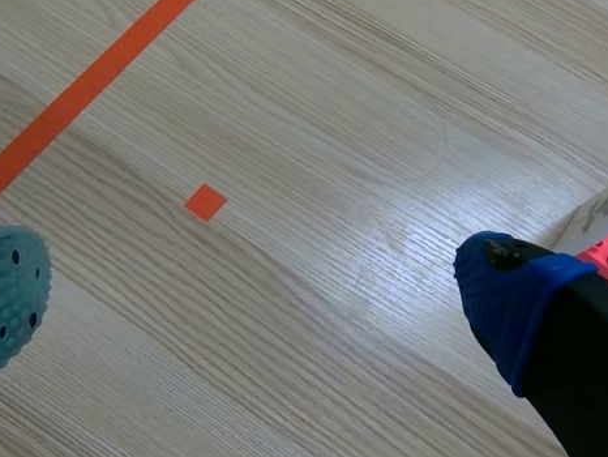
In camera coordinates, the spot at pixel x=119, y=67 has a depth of 35.4 cm.
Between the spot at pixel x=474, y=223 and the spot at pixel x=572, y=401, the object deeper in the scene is the spot at pixel x=474, y=223.
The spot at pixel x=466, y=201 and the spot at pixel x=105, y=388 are 25.2 cm apart.
